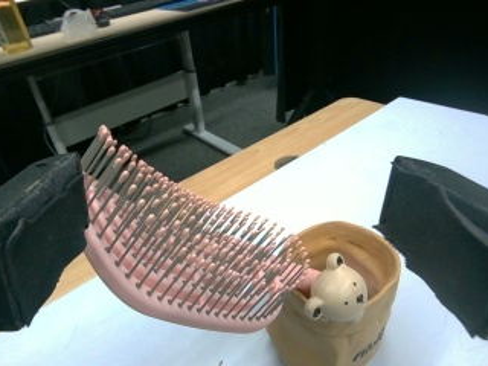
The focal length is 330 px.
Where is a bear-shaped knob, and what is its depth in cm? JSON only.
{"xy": [337, 293], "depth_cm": 16.1}
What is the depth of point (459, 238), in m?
0.070
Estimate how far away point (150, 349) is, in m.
0.255
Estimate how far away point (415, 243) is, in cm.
8.4
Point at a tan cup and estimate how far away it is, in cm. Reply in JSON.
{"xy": [351, 336], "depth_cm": 18.6}
